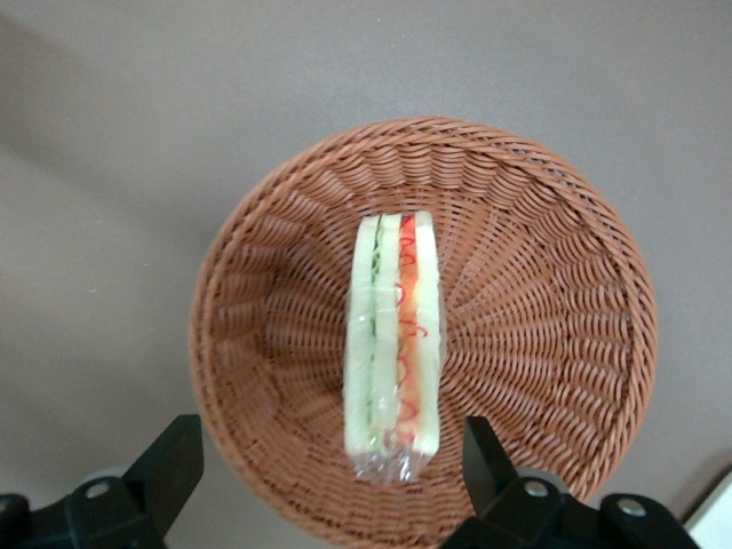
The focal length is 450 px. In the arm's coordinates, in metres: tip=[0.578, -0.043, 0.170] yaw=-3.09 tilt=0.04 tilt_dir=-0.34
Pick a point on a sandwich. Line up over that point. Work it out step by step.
Sandwich: pixel (395, 344)
Going straight down, the gripper lands at: (349, 364)
Offset right in the image ≈ 0.023 m
Offset up in the image ≈ 0.010 m
Image right, in the arm's axes = (cos(yaw), sin(yaw)) = (cos(-3.09), sin(-3.09)) = (-0.999, -0.052)
Image up, in the arm's axes = (-sin(yaw), cos(yaw)) = (0.052, -0.999)
Move = offset right × image right + offset up × image up = 0.023 × (-0.999, -0.052) + 0.010 × (0.052, -0.999) = (-0.022, -0.011) m
New position = tip + move = (0.578, -0.043) + (-0.022, -0.011) = (0.556, -0.054) m
Length of the move = √((-0.022)² + (-0.011)²) = 0.025 m
Already lined up (within 0.02 m)? 0.025 ≥ 0.02, so no
